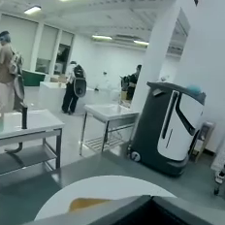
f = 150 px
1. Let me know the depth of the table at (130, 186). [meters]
About 0.506 meters from the camera.
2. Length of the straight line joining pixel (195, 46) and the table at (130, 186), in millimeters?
Somewhere around 2841 millimeters.
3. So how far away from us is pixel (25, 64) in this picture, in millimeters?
Around 5404 millimeters.
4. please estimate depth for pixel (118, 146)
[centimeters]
About 212.4 centimeters from the camera.
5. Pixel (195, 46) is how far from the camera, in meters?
Somewhere near 2.373 meters.
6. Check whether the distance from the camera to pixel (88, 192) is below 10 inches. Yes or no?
No.
